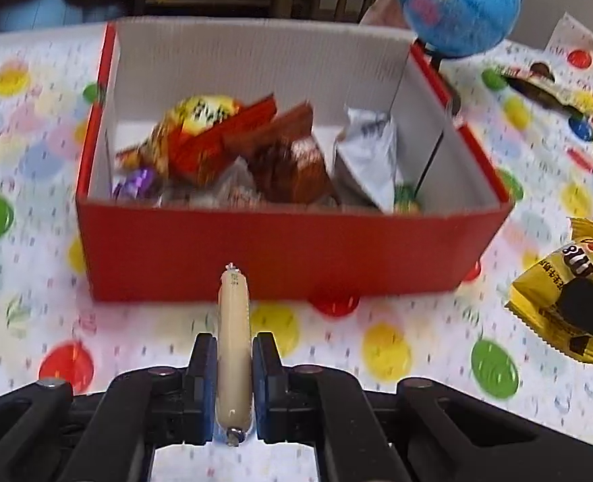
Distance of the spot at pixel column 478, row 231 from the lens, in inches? Approx. 12.8 inches.
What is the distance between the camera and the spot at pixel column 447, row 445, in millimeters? Approx. 74 millimeters.
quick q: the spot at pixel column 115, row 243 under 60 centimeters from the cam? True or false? True.
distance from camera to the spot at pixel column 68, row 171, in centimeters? Approx. 39.4 centimeters.
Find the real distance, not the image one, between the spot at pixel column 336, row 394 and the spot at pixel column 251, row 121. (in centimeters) Approx. 31.9 centimeters.
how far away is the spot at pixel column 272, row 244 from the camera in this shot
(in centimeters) Approx. 29.7 centimeters.
